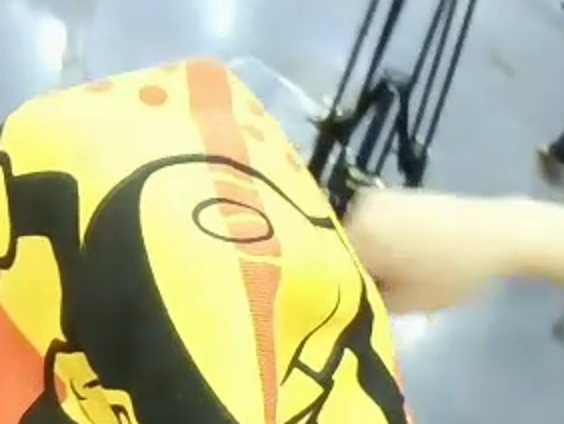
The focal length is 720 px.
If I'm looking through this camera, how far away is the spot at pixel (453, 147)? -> Roughly 274.9 cm.
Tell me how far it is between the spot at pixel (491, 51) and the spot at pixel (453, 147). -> ~100.7 cm
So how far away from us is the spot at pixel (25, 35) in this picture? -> It's roughly 271.1 cm from the lens.
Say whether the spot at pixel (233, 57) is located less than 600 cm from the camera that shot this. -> Yes.
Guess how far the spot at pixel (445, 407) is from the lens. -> Somewhere near 184.0 cm.
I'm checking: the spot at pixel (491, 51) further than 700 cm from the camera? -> No.
